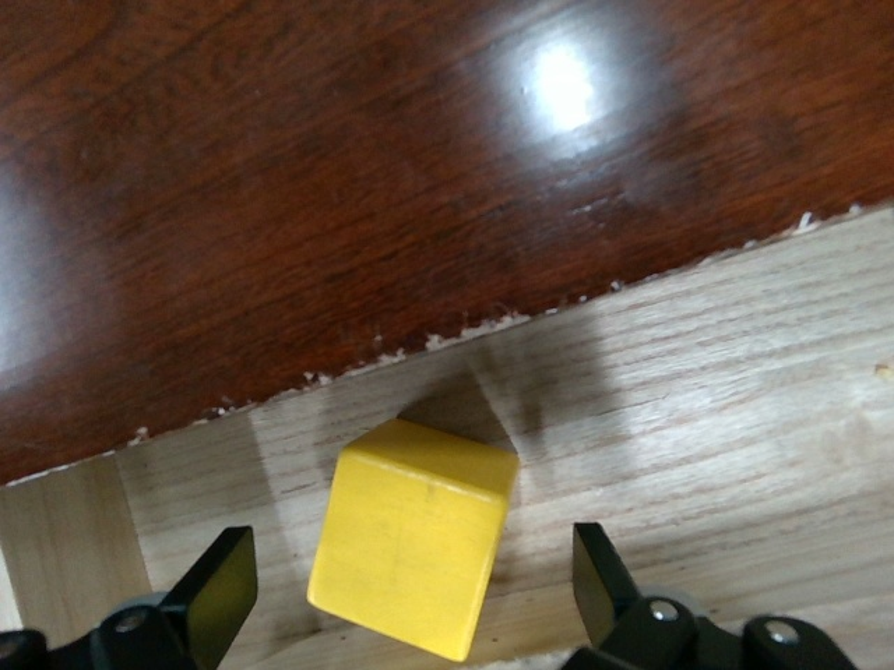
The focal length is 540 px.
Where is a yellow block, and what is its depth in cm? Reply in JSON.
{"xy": [416, 510], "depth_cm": 14.9}
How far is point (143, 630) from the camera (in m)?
0.101
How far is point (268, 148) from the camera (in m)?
0.115
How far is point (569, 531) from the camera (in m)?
0.190
